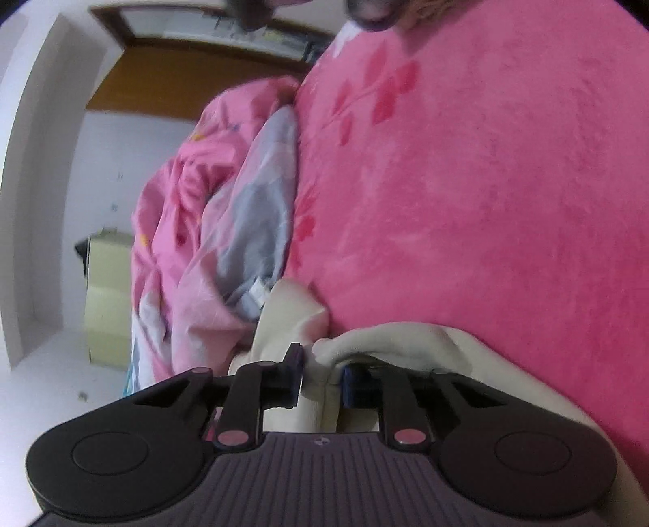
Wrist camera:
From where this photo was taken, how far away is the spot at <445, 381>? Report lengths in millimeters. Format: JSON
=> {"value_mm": 78}
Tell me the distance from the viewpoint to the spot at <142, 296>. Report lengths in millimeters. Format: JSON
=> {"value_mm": 629}
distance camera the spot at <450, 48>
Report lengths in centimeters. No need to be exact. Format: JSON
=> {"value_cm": 12}
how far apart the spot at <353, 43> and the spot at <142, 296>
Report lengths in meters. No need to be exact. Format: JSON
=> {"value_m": 0.67}
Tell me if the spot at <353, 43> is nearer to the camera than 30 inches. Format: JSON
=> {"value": true}
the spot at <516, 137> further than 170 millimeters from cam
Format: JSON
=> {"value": false}
